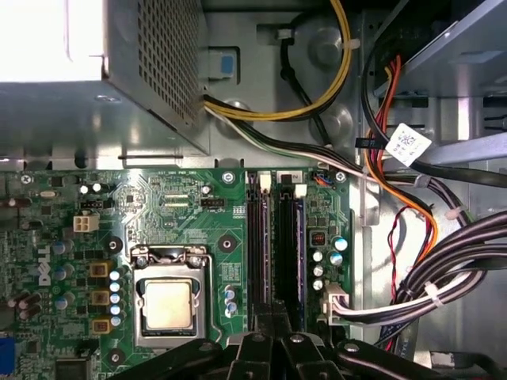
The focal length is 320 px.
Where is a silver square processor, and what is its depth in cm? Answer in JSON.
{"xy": [168, 297], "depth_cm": 19.9}
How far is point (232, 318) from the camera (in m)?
0.204
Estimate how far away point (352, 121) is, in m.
0.210
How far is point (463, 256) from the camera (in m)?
0.138
